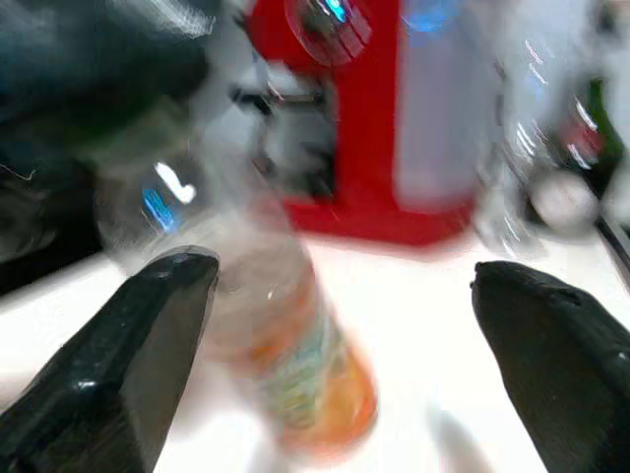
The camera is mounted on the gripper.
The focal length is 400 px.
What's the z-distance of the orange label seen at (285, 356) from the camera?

158 mm.

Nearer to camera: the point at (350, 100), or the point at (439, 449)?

The point at (439, 449).

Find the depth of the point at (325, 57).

382 mm.

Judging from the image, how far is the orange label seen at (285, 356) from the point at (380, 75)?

294 mm.

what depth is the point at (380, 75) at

368 mm.

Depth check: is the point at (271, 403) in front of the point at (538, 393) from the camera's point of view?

Nope.

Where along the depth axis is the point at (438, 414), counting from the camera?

217 mm.

